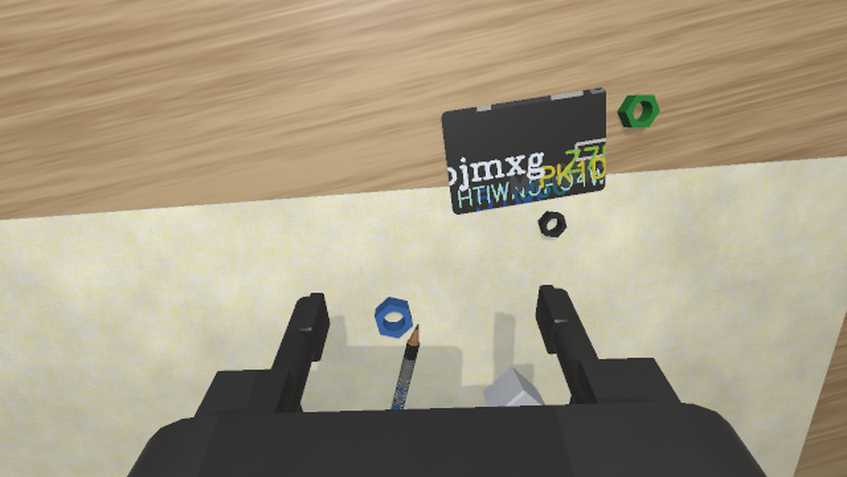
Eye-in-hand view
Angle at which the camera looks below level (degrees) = 70
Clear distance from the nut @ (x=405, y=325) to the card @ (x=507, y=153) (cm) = 6
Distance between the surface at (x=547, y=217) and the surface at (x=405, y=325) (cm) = 10
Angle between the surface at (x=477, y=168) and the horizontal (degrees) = 0
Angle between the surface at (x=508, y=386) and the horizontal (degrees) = 90
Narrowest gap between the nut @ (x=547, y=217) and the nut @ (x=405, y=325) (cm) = 9
